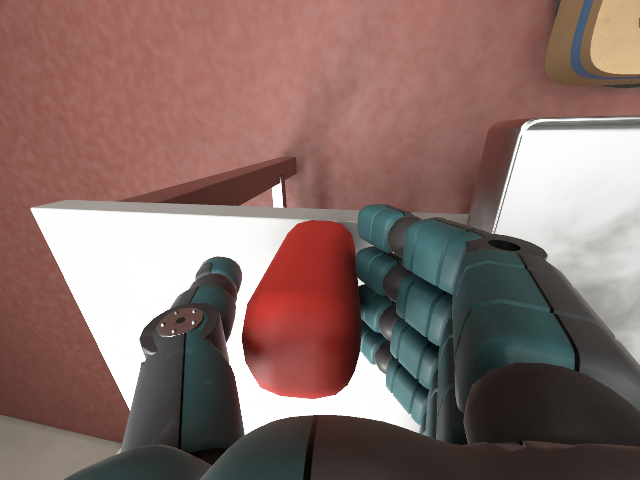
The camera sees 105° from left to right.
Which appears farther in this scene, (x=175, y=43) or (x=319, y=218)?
(x=175, y=43)

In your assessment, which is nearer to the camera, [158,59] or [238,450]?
[238,450]

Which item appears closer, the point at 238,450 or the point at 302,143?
the point at 238,450

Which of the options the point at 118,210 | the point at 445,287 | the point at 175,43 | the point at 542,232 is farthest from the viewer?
the point at 175,43

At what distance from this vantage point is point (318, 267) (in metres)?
0.13

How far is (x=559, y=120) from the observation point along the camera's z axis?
13.4 centimetres

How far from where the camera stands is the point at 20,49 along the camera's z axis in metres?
1.08

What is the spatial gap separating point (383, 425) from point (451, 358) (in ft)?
0.19

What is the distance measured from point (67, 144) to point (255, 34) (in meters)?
1.10

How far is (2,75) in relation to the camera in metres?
1.15

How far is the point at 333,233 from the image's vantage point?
0.18m

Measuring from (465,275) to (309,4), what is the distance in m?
1.12

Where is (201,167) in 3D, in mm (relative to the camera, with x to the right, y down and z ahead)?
(-548, -335, 1146)

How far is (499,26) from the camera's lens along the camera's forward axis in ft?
2.55

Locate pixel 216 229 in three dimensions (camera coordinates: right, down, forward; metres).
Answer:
(-0.106, -0.011, 0.255)

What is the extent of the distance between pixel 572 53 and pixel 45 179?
7.465ft

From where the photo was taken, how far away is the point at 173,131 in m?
1.10

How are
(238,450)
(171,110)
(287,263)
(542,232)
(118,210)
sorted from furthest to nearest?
(171,110)
(118,210)
(542,232)
(287,263)
(238,450)

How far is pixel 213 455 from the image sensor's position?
67 millimetres

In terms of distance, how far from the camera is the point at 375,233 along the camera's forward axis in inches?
5.36

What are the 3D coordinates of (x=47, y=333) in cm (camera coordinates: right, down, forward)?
(-211.4, 72.5, 192.3)

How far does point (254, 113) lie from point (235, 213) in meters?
0.92

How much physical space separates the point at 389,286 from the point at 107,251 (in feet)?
1.09
